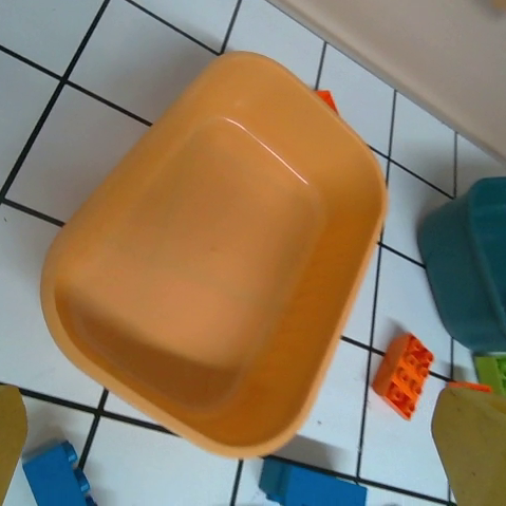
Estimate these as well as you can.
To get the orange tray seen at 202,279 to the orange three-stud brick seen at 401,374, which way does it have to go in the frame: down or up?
down
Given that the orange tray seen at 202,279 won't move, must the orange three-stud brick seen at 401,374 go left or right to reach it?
left
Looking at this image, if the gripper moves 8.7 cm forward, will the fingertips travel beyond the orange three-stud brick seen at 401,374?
no
